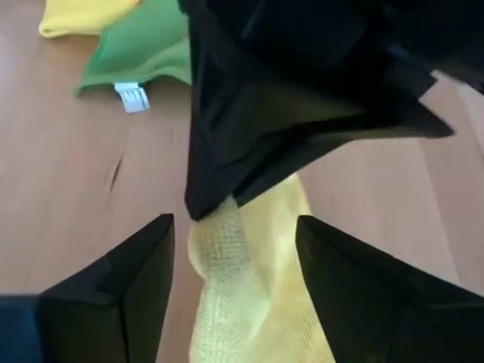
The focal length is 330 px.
Of the green towel at pixel (142, 51) and the yellow towel at pixel (241, 300), the manipulator's fingertips sit nearer to the yellow towel.
